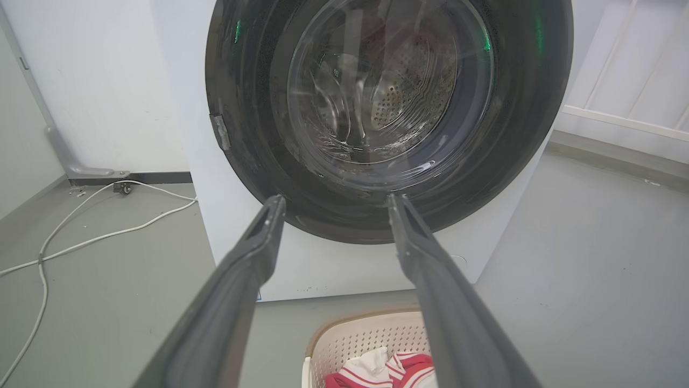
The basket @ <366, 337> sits 48.9 centimeters from the camera.
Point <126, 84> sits 85.7 centimeters from the camera.
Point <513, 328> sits 59.7 centimeters from the camera.
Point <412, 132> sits 47.9 centimeters from the camera.
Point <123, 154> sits 99.6 centimeters from the camera.
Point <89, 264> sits 71.6 centimeters from the camera.
